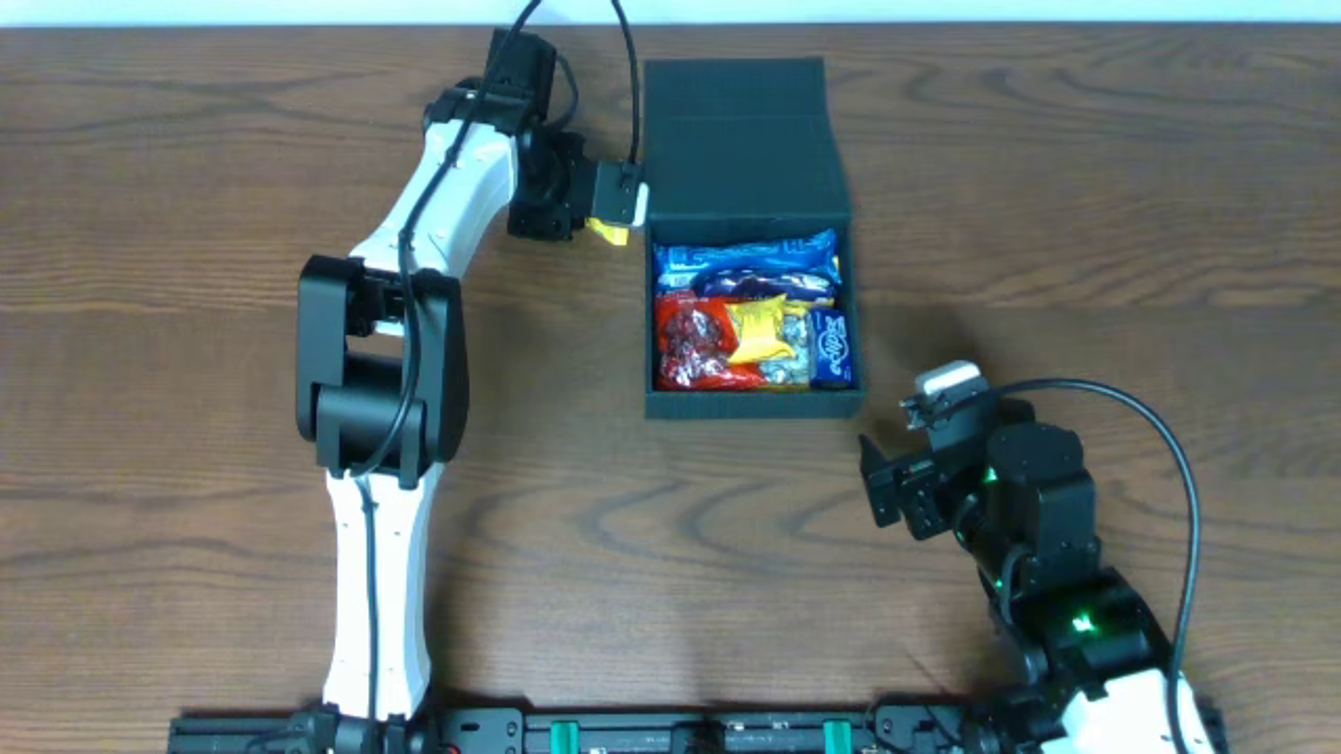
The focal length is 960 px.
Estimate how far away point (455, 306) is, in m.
0.582
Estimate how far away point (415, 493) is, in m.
0.617
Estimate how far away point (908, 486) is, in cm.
71.2
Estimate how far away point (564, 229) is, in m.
0.894
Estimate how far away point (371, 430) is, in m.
0.592
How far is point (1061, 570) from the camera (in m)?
0.607
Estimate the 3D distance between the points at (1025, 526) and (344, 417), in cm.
43.2
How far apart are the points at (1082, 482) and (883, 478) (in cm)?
17.7
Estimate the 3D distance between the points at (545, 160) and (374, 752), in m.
0.493
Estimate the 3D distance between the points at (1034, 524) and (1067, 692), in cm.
9.9
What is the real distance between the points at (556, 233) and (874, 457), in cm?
36.5
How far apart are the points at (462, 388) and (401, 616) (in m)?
0.167
